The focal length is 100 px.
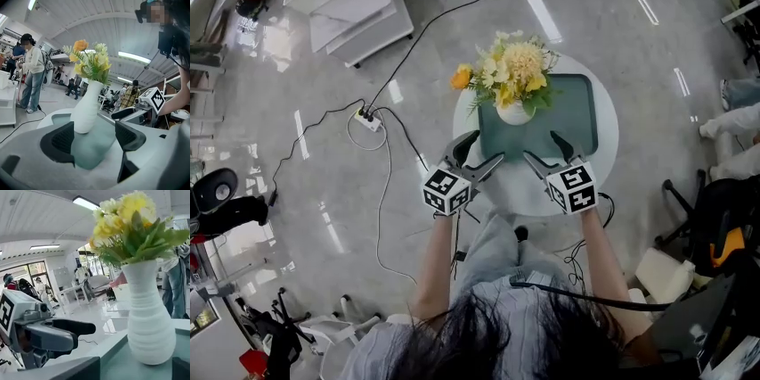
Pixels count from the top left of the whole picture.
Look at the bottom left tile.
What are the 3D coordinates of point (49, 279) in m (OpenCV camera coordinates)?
(-2.490, -0.341, 5.851)

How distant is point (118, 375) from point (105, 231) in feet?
0.909

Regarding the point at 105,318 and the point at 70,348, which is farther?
the point at 105,318

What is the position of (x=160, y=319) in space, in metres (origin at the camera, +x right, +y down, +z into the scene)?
(0.105, 0.055, 0.132)

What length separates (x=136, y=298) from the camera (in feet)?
0.504

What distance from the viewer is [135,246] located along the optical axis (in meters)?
0.143

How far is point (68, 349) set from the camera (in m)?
0.128

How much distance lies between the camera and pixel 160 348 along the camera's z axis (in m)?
0.125

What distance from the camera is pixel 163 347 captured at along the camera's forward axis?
0.123 metres

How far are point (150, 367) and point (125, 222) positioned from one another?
0.272 meters

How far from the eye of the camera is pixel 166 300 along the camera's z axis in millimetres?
1186

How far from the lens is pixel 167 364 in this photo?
0.125m

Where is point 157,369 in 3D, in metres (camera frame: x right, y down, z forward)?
(0.112, 0.168, 0.129)

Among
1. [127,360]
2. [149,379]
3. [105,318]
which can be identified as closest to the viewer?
[149,379]

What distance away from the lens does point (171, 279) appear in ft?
3.249

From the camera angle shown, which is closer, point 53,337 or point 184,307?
point 53,337

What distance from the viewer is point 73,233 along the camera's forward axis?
443.0 centimetres

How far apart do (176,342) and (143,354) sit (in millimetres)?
111

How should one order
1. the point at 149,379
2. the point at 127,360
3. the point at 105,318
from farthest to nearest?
the point at 105,318, the point at 127,360, the point at 149,379

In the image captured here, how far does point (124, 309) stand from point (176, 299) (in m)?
0.683

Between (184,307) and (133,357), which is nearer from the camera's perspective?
(133,357)

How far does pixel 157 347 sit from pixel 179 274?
1.193m

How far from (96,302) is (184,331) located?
3.520 m
